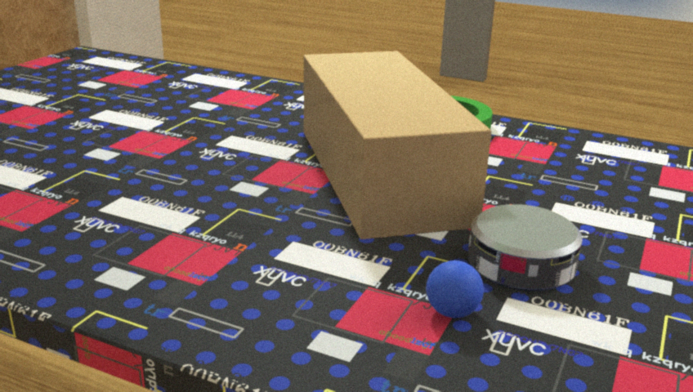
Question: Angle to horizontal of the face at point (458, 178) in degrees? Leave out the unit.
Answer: 90

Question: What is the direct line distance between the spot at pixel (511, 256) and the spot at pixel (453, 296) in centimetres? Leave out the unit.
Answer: 7.0

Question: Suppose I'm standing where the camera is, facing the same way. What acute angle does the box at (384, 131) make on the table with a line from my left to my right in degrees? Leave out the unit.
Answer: 76

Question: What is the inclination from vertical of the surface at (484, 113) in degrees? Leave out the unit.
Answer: 90

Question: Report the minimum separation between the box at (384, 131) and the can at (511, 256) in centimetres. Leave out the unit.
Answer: 2.3

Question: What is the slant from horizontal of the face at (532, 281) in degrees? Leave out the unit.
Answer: 90

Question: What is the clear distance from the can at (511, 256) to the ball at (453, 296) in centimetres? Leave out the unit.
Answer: 3.2

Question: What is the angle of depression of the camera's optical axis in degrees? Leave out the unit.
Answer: 26

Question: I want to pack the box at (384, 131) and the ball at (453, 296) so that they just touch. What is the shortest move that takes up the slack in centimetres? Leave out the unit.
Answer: 9.7

